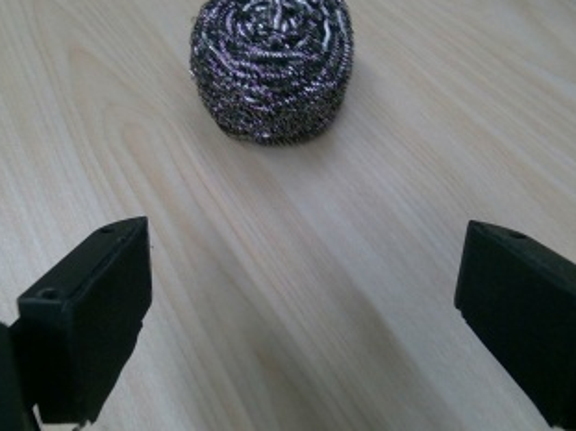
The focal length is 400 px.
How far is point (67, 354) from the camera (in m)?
0.062
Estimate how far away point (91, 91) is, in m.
0.171
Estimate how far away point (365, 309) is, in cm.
13.2
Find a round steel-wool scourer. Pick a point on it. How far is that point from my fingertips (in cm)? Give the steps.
Where the fingertips would meet: pixel (296, 232), depth ≈ 11.2 cm
Round steel-wool scourer: pixel (271, 36), depth ≈ 12.9 cm
Forward = object depth − fingertip depth = 12.9 − 11.2 = 1.7 cm
Right of the fingertips ≈ -0.7 cm
Down from the fingertips ≈ -6.2 cm
Straight-line distance = √(forward² + right² + down²) = √(1.7² + (-0.7)² + (-6.2)²) = 6.5 cm
